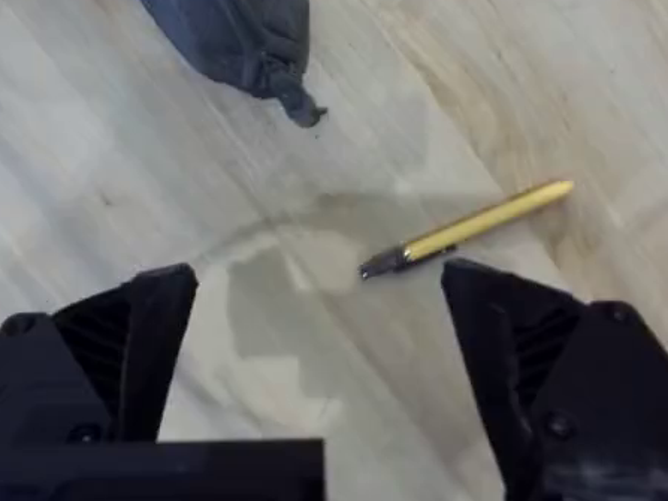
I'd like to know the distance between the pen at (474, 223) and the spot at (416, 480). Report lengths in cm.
About 18.1 cm, straight-line.
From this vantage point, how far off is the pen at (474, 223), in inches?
13.9 in from the camera.
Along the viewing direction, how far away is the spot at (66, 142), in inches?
Approximately 13.8 in.
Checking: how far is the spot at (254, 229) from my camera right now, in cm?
Its depth is about 35.8 cm.
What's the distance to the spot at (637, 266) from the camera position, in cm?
36.3 cm from the camera.
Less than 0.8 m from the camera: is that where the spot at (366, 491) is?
yes
